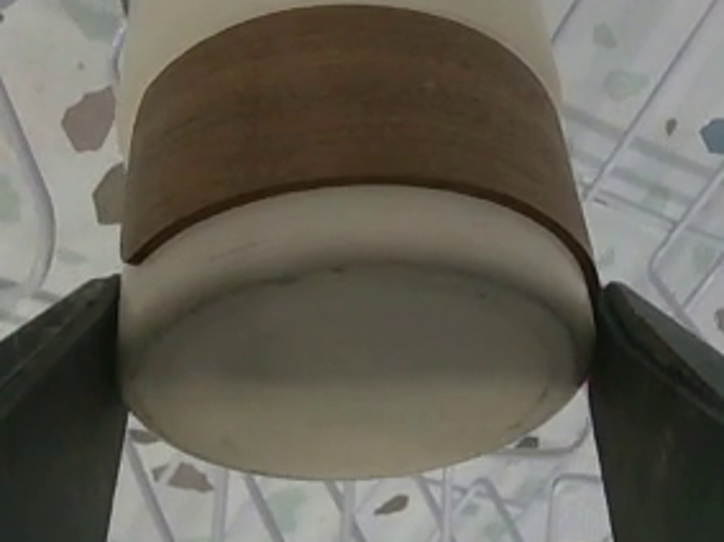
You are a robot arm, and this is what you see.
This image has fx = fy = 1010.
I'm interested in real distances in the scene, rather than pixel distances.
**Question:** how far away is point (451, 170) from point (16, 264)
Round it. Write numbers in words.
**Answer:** Nineteen centimetres.

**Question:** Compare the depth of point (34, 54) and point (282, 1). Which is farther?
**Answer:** Point (34, 54).

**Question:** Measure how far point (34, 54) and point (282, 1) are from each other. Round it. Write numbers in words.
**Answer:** Thirteen centimetres.

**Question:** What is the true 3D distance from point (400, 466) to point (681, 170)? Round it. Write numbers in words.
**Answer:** Seventeen centimetres.

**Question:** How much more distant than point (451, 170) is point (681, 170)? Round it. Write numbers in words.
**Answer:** Sixteen centimetres.

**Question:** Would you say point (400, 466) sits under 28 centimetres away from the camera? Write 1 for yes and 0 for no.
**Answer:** 1

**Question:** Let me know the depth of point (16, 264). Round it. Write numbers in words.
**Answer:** Twenty-seven centimetres.

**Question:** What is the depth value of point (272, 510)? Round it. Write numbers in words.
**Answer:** Thirty-five centimetres.

